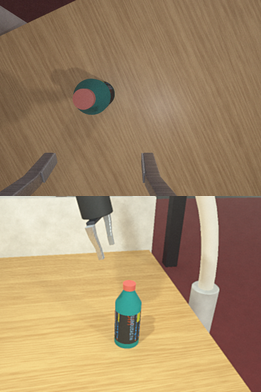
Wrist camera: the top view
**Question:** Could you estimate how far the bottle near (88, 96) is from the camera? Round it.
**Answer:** 22 cm

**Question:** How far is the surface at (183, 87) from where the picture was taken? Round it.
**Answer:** 39 cm

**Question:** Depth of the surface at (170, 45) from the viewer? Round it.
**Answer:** 39 cm

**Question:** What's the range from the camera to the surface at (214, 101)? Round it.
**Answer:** 40 cm

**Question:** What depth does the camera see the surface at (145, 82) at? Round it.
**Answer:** 39 cm

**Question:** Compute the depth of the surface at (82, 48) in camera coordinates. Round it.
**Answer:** 38 cm

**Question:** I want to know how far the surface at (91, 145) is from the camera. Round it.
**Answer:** 40 cm

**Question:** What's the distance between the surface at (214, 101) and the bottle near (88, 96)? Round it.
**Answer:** 33 cm

